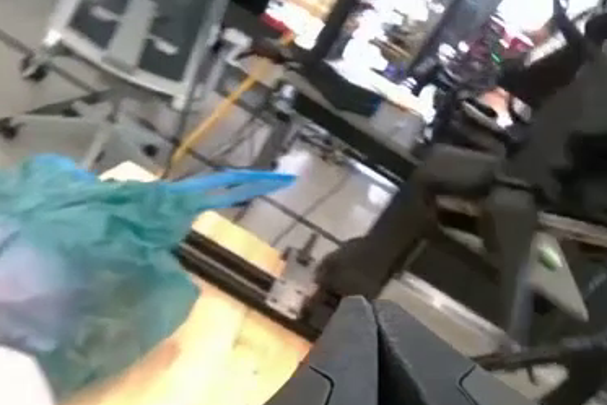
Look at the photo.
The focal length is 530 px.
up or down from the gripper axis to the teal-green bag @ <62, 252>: down
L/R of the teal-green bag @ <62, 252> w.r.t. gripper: left
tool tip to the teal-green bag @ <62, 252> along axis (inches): 13.3
